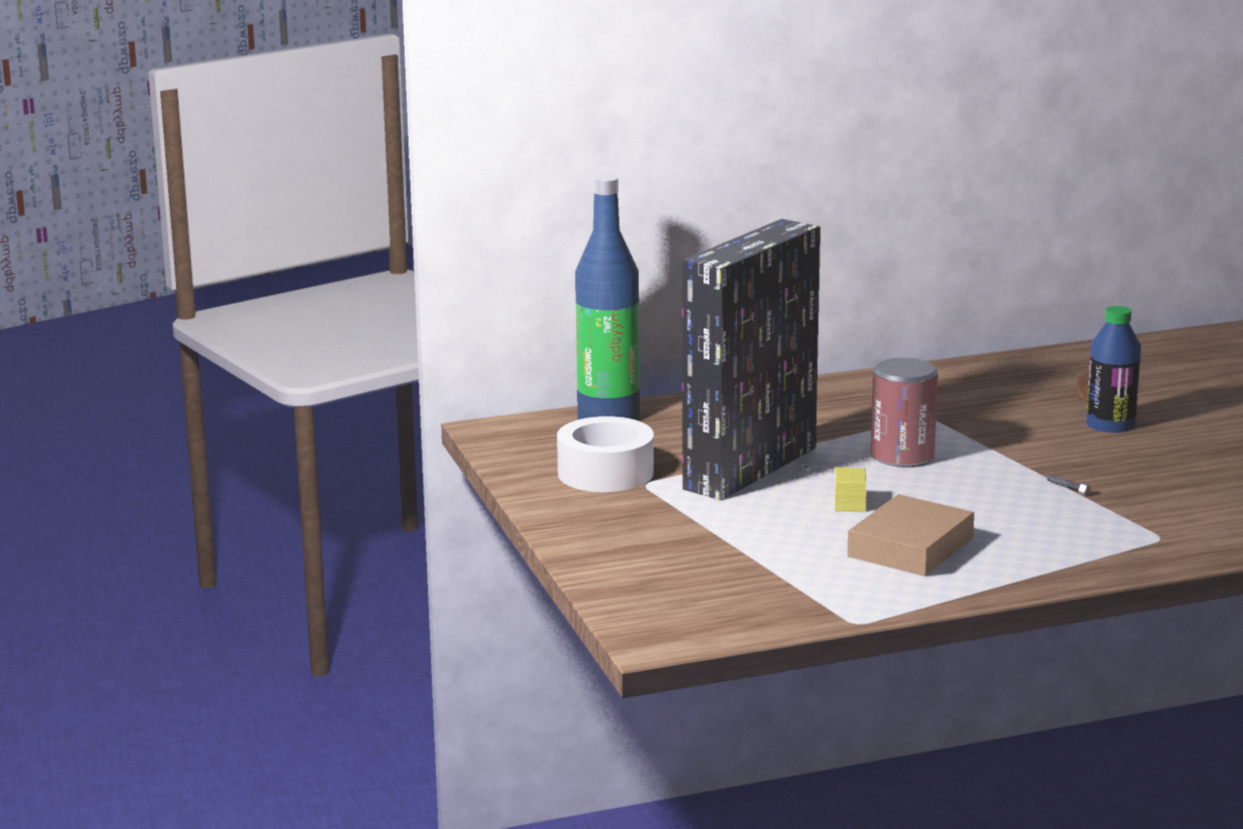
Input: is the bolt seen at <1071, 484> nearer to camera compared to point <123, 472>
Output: yes
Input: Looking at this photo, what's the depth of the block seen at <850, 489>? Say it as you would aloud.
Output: nine feet
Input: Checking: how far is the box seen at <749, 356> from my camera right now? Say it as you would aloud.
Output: nine feet
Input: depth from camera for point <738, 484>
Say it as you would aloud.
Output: nine feet
